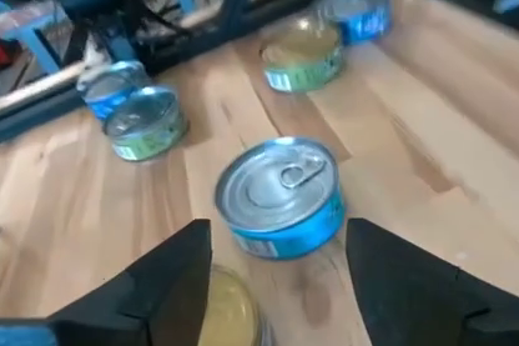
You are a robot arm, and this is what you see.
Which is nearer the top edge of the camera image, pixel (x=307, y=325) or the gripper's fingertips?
the gripper's fingertips
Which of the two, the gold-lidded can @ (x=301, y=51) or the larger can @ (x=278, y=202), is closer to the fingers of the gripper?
larger can
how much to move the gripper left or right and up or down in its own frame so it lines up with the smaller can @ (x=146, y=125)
10.8 cm to the left, 3.9 cm down
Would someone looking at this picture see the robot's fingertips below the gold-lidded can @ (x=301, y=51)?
yes
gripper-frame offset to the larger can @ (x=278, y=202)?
0.9 cm to the right, 5.3 cm down, 13.8 cm forward
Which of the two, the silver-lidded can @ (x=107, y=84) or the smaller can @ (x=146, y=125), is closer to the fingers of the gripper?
smaller can
